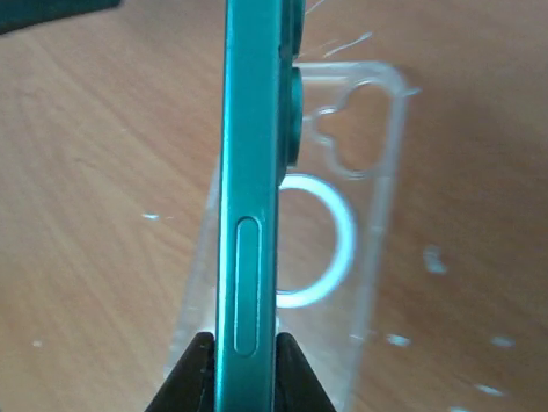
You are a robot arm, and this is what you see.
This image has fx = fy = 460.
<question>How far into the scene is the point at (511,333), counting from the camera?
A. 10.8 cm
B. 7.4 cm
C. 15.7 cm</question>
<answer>C.</answer>
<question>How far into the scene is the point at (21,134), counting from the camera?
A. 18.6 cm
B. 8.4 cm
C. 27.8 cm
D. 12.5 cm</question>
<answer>C.</answer>
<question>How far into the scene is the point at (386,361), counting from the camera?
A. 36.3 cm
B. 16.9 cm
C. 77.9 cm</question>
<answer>B.</answer>
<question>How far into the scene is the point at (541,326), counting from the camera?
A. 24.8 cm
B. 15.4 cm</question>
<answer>B.</answer>
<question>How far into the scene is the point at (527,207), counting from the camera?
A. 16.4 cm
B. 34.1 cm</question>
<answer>A.</answer>
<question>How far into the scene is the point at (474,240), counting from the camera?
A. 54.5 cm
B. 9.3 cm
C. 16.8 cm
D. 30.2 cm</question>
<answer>C.</answer>
